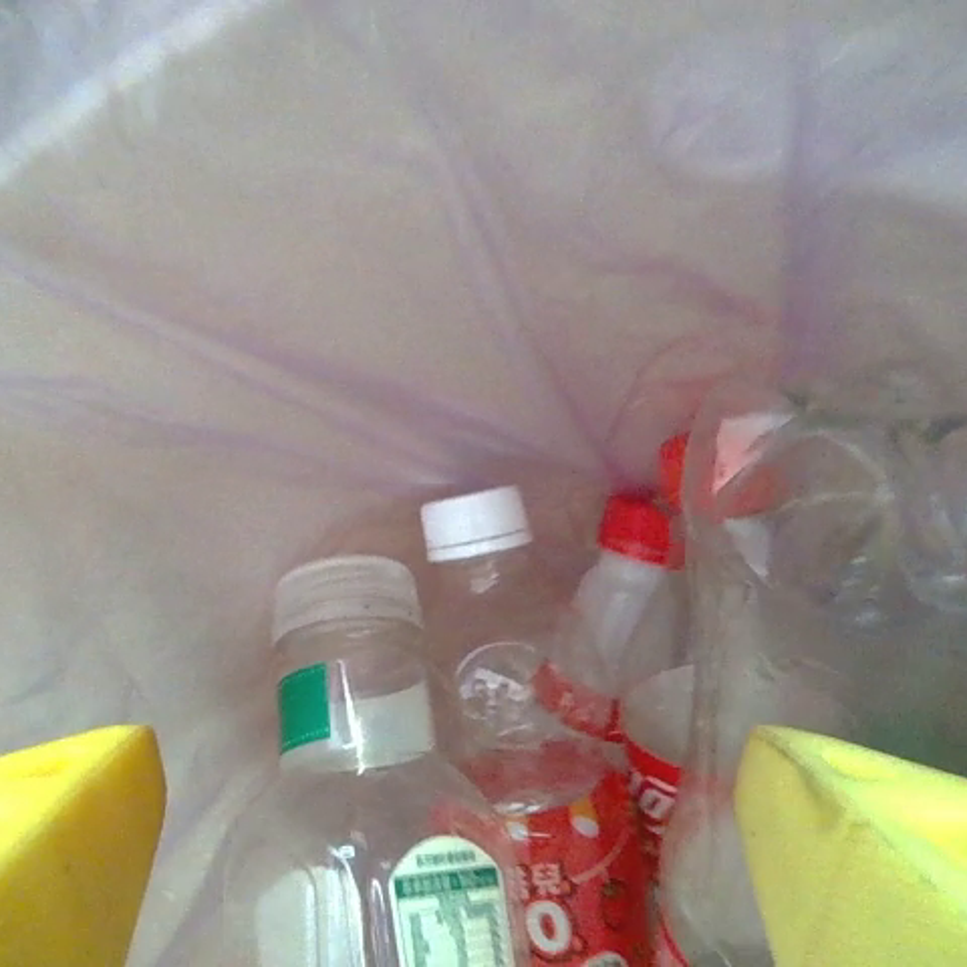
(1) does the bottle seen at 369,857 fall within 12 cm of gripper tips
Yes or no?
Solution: Yes.
